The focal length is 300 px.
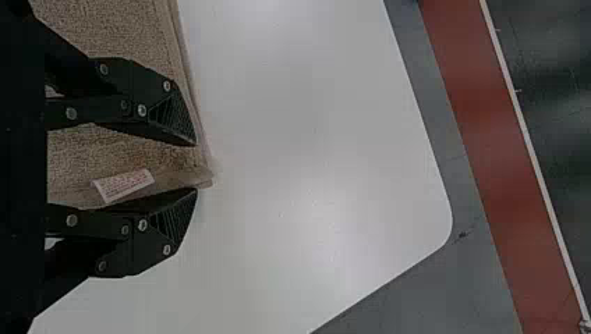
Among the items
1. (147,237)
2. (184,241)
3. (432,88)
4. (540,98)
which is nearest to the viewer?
(147,237)

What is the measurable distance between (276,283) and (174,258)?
0.258ft

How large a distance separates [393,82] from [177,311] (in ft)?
1.012

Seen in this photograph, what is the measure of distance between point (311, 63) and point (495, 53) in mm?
2658

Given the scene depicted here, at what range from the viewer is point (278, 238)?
0.241m

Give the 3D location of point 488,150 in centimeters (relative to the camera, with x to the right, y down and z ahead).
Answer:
(125.0, -9.8, 199.3)

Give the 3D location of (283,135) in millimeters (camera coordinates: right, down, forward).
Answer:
(-14, -26, 261)

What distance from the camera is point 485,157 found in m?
1.957

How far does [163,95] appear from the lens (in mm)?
158

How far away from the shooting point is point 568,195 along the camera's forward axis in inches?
98.83

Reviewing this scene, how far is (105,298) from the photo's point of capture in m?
0.178

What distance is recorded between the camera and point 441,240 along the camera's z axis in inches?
13.35

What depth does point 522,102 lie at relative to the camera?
240.8cm

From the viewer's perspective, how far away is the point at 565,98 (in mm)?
2918

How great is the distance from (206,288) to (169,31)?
188 millimetres

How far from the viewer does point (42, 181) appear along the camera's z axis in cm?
10.1

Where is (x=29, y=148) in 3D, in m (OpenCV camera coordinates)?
(-0.089, -0.006, 0.099)

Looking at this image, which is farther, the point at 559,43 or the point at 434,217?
the point at 559,43

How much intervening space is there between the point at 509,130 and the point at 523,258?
0.906 metres

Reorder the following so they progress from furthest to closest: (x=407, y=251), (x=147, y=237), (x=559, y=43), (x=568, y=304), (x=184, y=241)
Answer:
(x=559, y=43) > (x=568, y=304) > (x=407, y=251) > (x=184, y=241) > (x=147, y=237)

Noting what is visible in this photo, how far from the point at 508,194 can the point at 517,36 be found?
1538 millimetres

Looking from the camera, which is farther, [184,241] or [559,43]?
[559,43]

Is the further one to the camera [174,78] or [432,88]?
[432,88]
